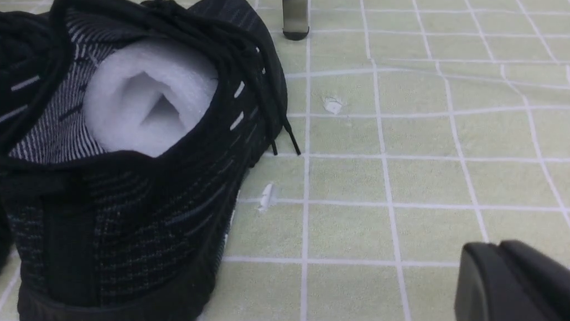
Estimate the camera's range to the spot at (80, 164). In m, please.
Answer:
That's 0.177 metres.
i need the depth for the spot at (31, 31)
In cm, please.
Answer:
Roughly 28.8 centimetres from the viewpoint.
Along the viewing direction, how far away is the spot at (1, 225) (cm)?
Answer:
The spot at (1, 225) sits about 25.9 centimetres away.
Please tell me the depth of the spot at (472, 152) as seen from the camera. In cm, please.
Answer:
I'd estimate 31.4 centimetres.
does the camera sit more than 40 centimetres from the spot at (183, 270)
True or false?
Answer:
false
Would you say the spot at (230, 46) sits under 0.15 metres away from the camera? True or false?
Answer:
false
